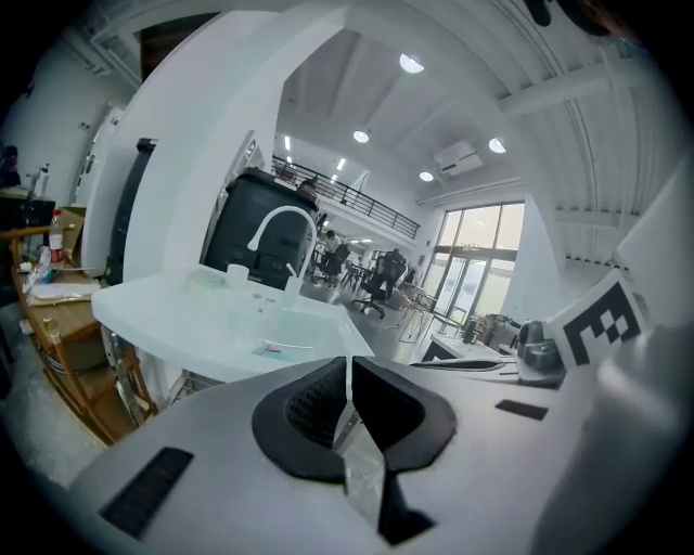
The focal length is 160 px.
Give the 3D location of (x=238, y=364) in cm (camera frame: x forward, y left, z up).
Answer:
(22.9, 18.6, -14.9)

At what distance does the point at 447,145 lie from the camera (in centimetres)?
377.0

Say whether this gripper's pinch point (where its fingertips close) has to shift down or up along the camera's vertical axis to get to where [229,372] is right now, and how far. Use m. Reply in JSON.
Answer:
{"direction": "down", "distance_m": 0.108}

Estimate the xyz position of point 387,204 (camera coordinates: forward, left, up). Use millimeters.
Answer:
(6214, -1628, 2951)

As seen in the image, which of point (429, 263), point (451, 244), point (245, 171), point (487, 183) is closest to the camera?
point (245, 171)

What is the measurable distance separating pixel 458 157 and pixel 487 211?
2060 mm

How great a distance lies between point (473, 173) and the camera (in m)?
4.120

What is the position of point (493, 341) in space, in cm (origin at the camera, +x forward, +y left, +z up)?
(299.8, -350.9, -156.2)

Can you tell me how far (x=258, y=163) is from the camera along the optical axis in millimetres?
2095

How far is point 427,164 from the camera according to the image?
15.768 feet

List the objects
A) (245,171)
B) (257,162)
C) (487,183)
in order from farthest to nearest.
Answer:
1. (487,183)
2. (257,162)
3. (245,171)

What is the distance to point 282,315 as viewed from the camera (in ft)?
1.896

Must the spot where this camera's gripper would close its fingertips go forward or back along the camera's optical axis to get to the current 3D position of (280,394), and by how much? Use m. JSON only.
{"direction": "back", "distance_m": 0.050}

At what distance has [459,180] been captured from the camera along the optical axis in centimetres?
464.9

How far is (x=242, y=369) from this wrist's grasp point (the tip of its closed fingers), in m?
0.240

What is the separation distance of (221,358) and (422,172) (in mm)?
6988

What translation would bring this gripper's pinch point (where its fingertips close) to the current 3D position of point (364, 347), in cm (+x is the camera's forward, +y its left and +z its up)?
(36.1, -4.5, -16.0)

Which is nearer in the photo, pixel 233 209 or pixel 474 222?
pixel 233 209

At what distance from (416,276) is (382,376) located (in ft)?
22.527

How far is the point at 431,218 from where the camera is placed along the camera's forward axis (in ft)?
20.511

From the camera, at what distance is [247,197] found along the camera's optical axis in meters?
0.757

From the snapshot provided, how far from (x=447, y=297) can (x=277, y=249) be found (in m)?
5.809

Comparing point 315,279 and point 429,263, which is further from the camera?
point 429,263

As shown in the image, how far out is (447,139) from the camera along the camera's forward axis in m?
3.545

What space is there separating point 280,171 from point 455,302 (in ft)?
24.253

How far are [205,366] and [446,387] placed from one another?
332 millimetres

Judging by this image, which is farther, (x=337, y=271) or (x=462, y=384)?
(x=337, y=271)
